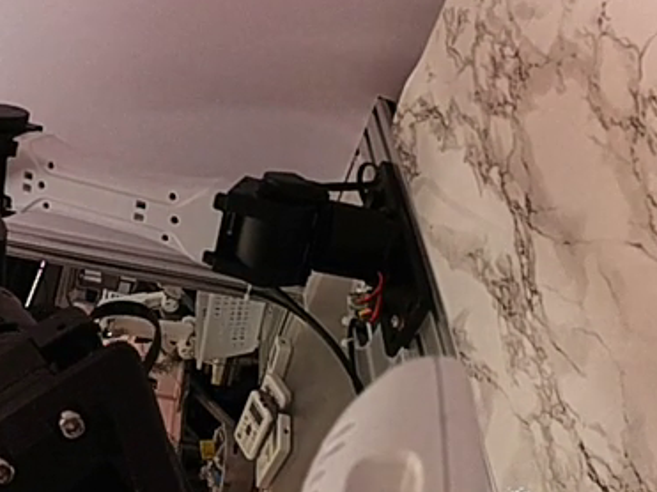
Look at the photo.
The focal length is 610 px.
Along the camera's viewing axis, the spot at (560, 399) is 10.7 in out.
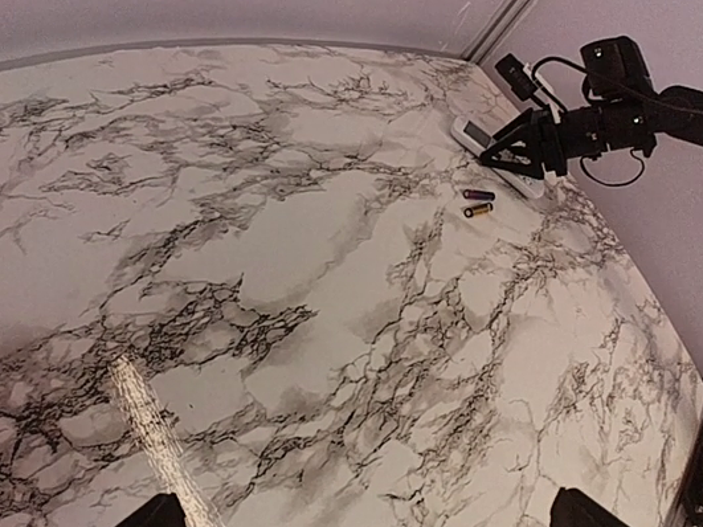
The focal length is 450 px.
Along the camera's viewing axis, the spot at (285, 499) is 9.1 in out.
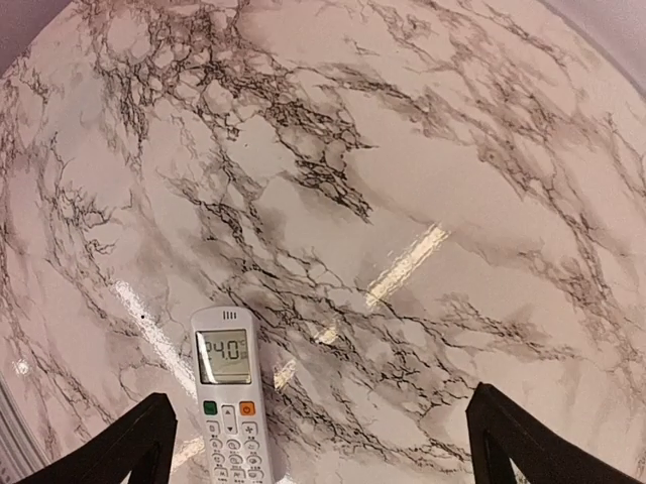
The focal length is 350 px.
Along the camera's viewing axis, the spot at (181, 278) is 9.7 in out.
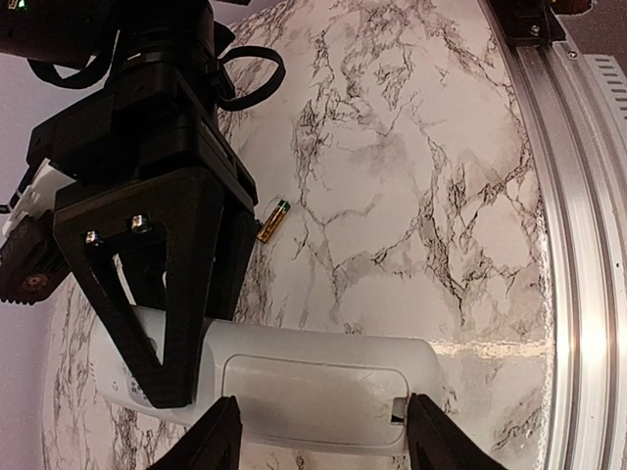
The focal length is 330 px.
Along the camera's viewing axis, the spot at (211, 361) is 4.0 in out.
